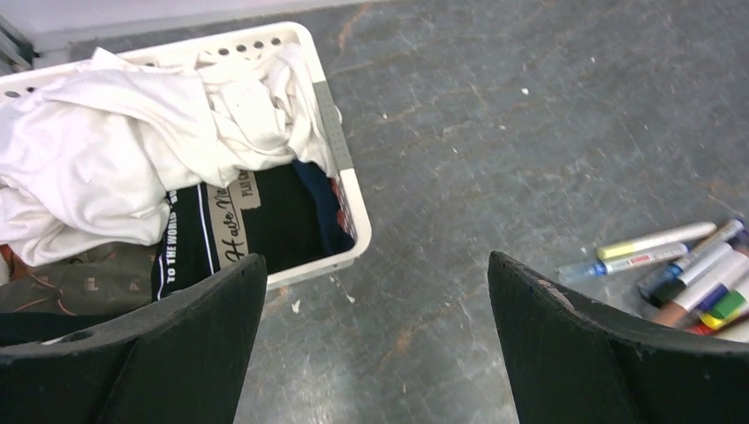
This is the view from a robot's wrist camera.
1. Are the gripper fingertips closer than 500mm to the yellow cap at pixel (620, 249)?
Yep
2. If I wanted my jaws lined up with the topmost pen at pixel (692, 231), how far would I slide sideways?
Roughly 12.1in to the right.
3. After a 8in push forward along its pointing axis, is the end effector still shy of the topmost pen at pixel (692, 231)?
Nope
